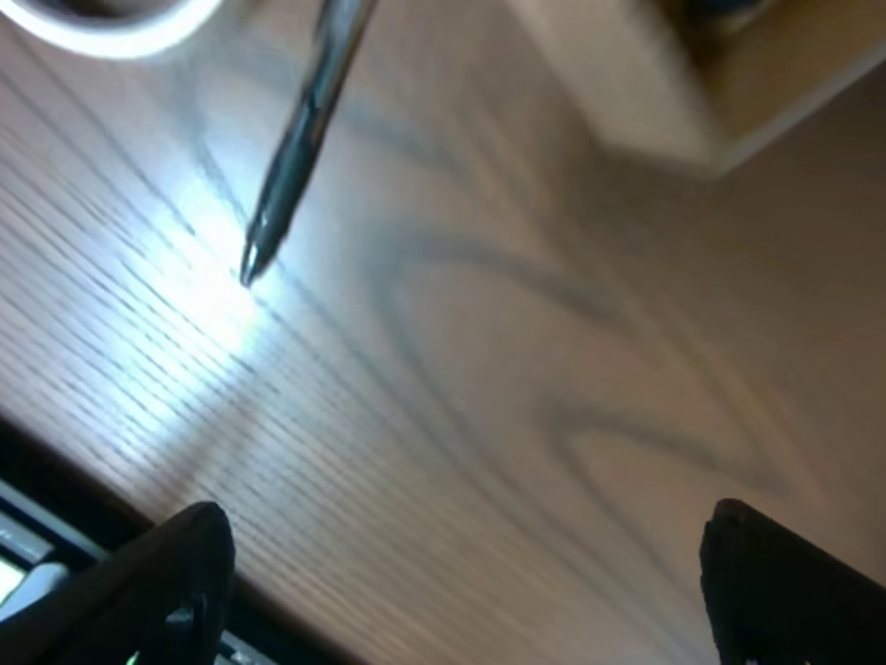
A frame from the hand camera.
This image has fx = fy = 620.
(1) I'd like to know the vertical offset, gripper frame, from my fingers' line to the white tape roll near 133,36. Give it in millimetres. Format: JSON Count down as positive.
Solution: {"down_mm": -74}
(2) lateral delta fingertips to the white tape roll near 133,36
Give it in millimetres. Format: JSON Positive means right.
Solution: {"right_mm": -98}
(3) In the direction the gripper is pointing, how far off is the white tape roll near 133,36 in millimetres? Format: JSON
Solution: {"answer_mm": 127}
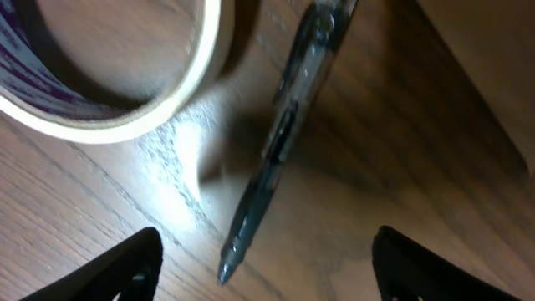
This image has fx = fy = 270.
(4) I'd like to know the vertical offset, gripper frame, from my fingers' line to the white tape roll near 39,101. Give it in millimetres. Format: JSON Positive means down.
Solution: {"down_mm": -48}
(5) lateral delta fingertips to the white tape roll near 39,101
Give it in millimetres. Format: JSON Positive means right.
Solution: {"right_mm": -77}
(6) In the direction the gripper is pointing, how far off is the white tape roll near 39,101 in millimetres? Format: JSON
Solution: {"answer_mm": 18}
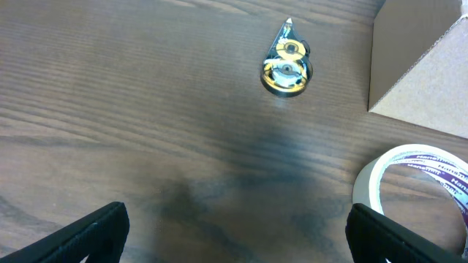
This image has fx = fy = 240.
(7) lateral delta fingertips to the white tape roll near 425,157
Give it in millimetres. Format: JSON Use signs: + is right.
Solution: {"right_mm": 141}
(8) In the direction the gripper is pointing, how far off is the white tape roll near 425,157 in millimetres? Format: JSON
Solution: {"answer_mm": 78}
